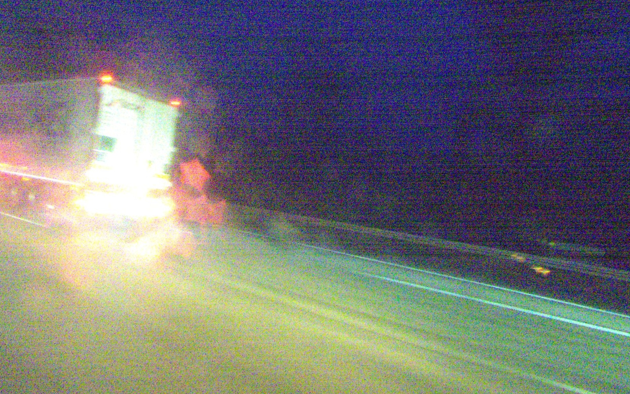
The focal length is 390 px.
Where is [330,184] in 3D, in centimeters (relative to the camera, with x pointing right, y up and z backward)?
(121, 87, -2853)

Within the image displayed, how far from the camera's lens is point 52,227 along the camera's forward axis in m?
9.92

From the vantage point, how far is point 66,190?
11.3 m

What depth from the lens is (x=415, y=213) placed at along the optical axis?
2180 cm

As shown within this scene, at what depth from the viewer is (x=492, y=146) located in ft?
76.3

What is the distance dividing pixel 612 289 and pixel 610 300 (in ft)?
1.06

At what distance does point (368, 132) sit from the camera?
31.1 metres

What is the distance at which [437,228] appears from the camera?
934 inches

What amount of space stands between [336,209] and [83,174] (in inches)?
666

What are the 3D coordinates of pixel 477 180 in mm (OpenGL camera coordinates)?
(10281, 1012, -24175)

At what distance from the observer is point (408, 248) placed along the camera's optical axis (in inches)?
674

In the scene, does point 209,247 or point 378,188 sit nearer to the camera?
point 209,247

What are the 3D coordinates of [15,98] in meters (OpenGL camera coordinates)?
(-10.08, 3.19, -13.49)

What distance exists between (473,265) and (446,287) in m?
6.23

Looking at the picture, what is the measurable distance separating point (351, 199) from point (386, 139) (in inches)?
314

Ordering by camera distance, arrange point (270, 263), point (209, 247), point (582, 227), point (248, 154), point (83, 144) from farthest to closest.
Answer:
point (248, 154)
point (582, 227)
point (83, 144)
point (209, 247)
point (270, 263)

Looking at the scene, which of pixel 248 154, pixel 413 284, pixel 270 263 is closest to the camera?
pixel 413 284

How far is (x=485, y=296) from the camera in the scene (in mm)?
8192

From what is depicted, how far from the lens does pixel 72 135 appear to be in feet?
36.9

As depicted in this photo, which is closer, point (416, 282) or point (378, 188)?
point (416, 282)

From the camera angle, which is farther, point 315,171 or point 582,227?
point 315,171

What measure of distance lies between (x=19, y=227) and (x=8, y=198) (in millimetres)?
5175

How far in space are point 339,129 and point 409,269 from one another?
71.5ft
